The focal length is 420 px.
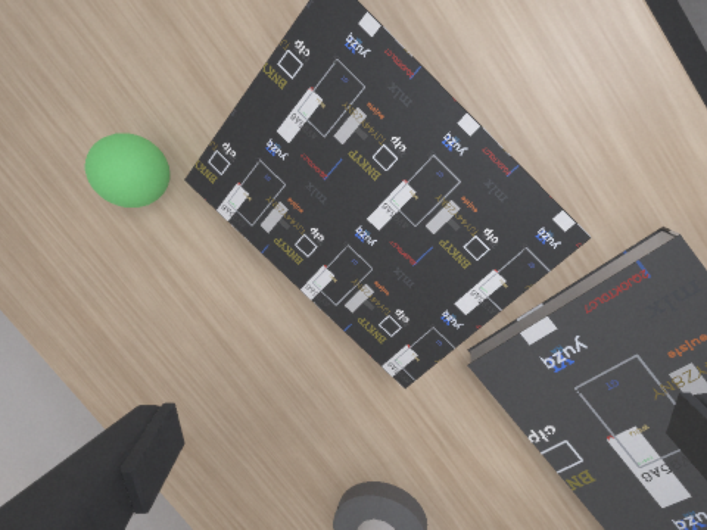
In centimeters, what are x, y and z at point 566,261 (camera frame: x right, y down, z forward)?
(15.7, -0.3, 30.0)

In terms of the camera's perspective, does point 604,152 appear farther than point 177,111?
No

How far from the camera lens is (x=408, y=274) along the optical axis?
0.28m

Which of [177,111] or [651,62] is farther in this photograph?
[177,111]

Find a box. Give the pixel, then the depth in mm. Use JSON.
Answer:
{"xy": [379, 192], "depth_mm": 272}

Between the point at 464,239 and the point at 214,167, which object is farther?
the point at 214,167

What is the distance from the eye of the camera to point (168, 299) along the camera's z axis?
1.315 feet

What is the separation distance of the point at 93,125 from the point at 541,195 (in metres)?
0.36

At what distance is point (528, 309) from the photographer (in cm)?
31.7

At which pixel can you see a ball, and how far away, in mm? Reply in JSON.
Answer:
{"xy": [127, 170], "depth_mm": 313}

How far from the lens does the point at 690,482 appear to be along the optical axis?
11.70 inches

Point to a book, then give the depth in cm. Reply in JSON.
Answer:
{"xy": [628, 379], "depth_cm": 28.7}

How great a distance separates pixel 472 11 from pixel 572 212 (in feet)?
0.50

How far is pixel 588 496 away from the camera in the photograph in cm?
32.2

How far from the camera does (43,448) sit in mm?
516

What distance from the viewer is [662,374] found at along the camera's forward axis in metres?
0.28

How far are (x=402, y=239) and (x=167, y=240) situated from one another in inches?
8.81

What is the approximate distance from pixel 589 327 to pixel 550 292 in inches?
1.49

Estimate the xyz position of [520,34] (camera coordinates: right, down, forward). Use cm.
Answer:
(10.9, -15.0, 26.7)

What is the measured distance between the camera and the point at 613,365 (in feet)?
0.94
